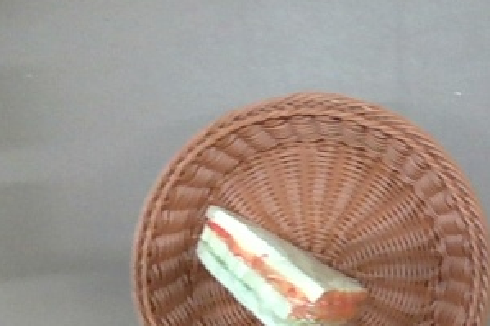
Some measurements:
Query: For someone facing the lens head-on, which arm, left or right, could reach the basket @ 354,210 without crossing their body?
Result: left
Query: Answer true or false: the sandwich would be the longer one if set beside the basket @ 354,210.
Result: false
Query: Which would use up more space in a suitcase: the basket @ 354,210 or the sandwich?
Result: the basket
